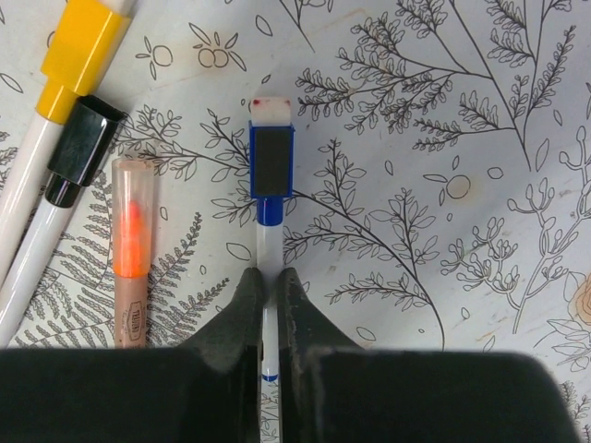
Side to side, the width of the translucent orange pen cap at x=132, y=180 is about 12mm.
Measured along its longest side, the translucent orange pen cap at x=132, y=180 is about 39mm.
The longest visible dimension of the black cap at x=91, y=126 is 35mm.
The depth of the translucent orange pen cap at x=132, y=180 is 123mm.
